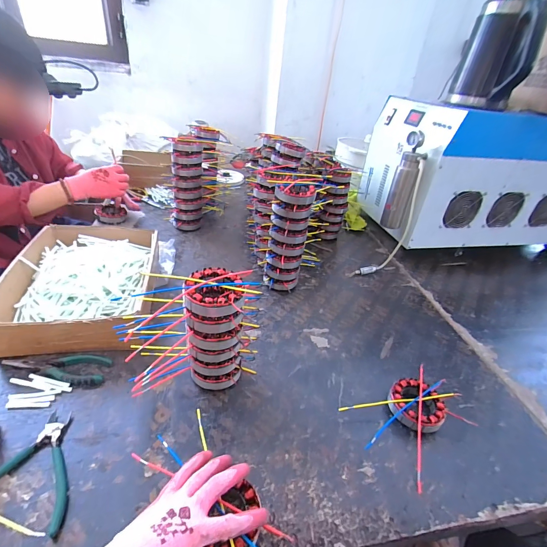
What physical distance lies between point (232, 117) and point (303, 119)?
1.820ft

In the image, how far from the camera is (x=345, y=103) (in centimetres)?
153.3

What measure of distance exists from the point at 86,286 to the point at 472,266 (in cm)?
106.9

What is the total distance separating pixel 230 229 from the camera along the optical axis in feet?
3.31

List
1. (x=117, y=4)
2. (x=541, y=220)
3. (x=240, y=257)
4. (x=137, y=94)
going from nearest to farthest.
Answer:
(x=240, y=257), (x=541, y=220), (x=117, y=4), (x=137, y=94)

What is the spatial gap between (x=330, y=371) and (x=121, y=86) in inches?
72.96

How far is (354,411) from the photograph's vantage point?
51.1cm

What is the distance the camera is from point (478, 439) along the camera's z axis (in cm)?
49.1

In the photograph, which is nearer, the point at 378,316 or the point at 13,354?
the point at 13,354

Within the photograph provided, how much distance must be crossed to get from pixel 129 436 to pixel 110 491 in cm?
6.7

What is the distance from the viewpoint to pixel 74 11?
1438 mm

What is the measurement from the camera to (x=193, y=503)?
32.5 centimetres

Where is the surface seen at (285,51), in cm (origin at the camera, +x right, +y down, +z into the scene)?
(5.3, -96.3, 133.2)

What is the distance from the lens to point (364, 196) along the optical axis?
1.13m

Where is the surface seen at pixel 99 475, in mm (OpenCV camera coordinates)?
(-222, 258, 394)

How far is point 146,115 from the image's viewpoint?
5.769 feet

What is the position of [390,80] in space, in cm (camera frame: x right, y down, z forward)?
(56.7, -93.9, 149.5)

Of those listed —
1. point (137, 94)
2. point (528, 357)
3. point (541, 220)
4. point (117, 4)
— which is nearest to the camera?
point (528, 357)

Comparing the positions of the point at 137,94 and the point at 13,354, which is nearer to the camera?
the point at 13,354

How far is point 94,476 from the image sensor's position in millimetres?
392

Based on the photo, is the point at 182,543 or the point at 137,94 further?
the point at 137,94

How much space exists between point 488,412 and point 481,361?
0.12m

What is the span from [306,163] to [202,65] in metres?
1.14
